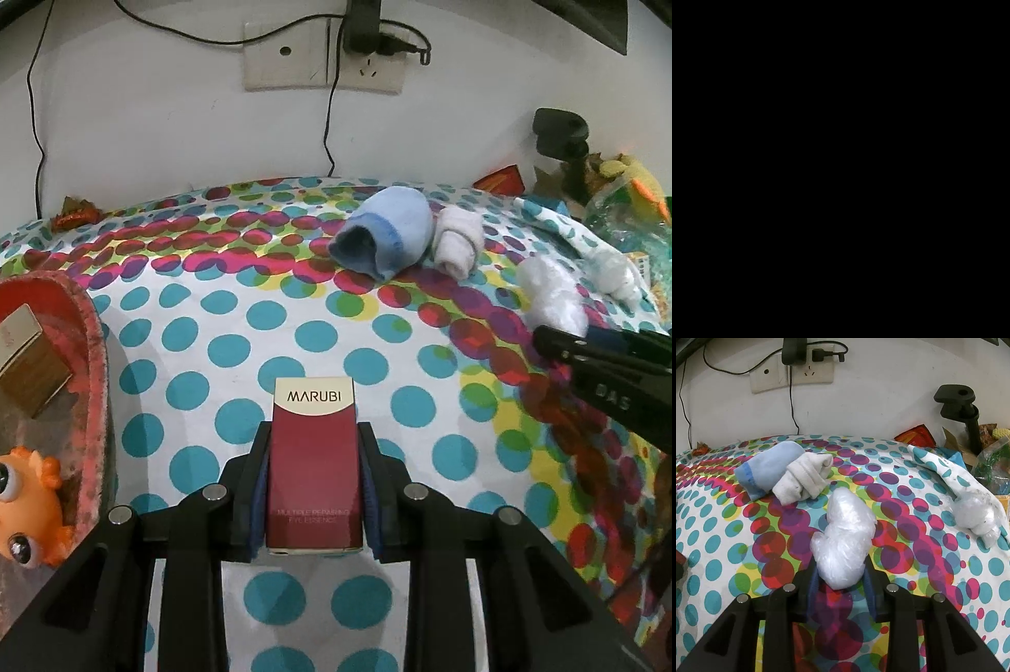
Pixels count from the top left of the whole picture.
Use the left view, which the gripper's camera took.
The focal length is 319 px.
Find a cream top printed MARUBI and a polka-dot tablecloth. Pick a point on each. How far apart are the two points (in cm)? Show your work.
Cream top printed MARUBI: at (314, 395), depth ~ 10.9 cm
Polka-dot tablecloth: at (224, 352), depth ~ 17.5 cm
Offset in the image plane ~ 5.3 cm
Depth offset = 17.5 - 10.9 = 6.6 cm
Total distance = sqrt(offset in the image plane**2 + depth offset**2) = sqrt(5.3**2 + 6.6**2) = 8.5 cm
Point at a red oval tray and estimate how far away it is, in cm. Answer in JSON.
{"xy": [93, 331], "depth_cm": 13.4}
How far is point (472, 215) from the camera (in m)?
0.207
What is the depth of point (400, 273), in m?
0.226
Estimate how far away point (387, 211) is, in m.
0.204
